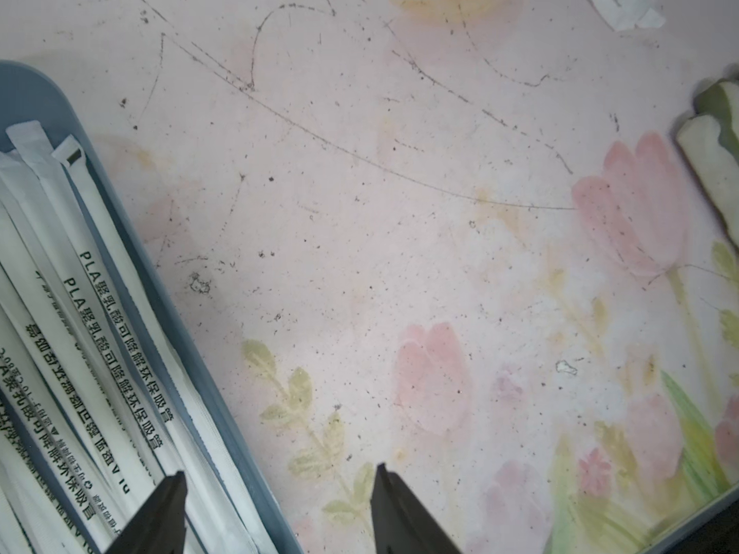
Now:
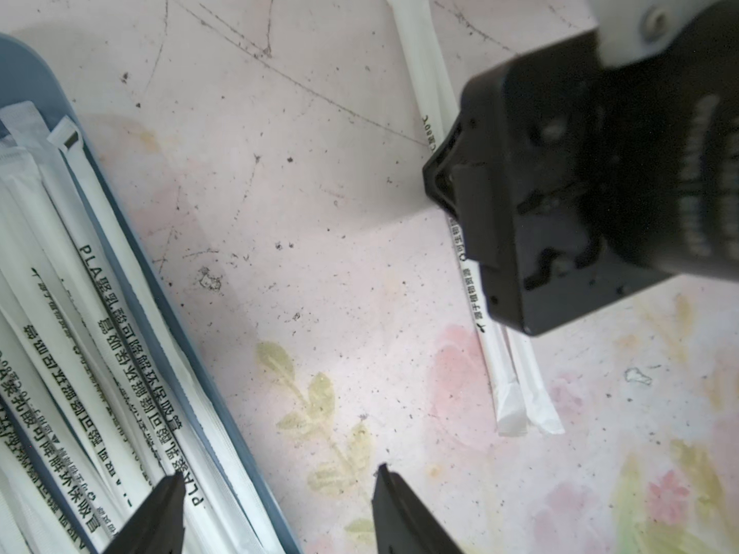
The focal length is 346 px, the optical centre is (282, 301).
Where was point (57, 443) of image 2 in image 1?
[56, 435]
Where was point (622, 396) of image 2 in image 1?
[554, 385]
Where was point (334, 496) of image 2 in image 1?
[312, 480]
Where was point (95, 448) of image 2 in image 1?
[93, 439]
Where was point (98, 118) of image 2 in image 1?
[99, 137]
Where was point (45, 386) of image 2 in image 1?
[44, 382]
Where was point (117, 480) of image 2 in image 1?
[113, 469]
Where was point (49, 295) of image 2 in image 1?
[52, 296]
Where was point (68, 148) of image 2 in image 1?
[70, 163]
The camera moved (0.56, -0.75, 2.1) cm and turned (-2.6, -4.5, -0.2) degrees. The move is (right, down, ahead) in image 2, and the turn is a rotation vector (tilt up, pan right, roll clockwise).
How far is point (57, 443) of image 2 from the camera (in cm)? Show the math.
In image 1: (56, 435)
Lens distortion: small, but non-square pixels can throw off triangulation
Depth ≈ 15.4 cm
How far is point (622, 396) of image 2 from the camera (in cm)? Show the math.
In image 1: (554, 385)
Lens distortion: small
Without the rotation = (554, 385) rotated by (2.6, 4.5, 0.2) degrees = (597, 375)
Shift in x = 597 − 622 = -25 px
Pixels from centre = 597 − 282 = 315 px
Depth = (focal length × move right − pixels from centre × move ahead) ÷ shift = (346 × 0.56 − 315 × 2.1) ÷ (-25) = (193.76 − 661.5) ÷ (-25) = -467.74 ÷ (-25) = 18.7 cm
